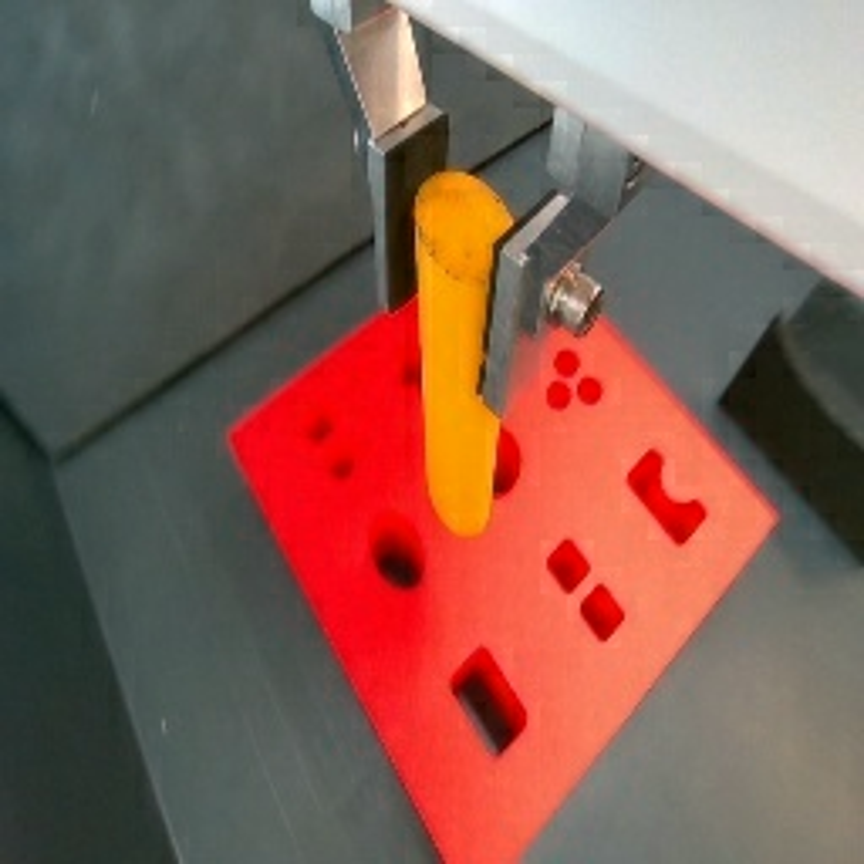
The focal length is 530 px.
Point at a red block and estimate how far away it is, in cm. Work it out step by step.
Pixel: (494, 669)
Opposite edges: (346, 668), (662, 389)
Size in the image = sqrt((662 - 346)^2 + (668 - 389)^2) = 422 px
Real size: about 22.7 cm
Depth = focal length * real size / size in the image = 530 * 22.7 / 422 = 28.5 cm
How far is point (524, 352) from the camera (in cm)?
12.2
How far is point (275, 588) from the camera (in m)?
0.333
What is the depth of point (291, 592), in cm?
33.2
